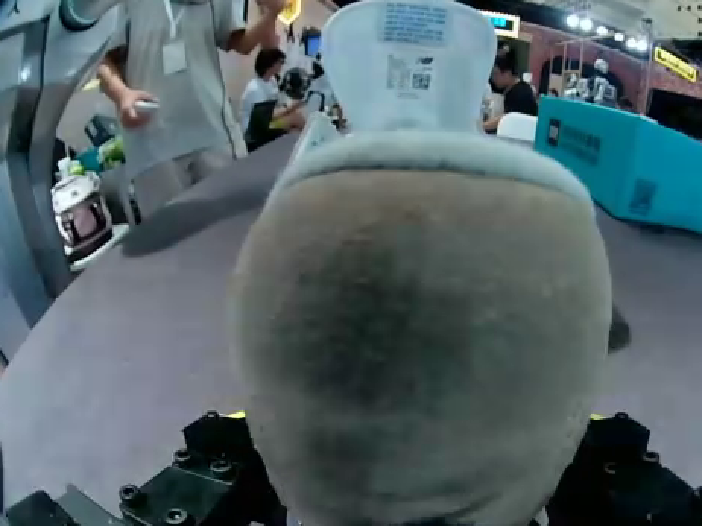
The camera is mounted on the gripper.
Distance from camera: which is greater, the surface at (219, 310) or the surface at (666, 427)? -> surface at (219, 310)
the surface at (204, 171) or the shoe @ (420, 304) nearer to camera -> shoe @ (420, 304)
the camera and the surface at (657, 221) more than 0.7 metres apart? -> Nope
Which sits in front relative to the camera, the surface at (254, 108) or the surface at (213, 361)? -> surface at (213, 361)
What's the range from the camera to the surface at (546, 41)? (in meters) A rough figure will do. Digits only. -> 3.95
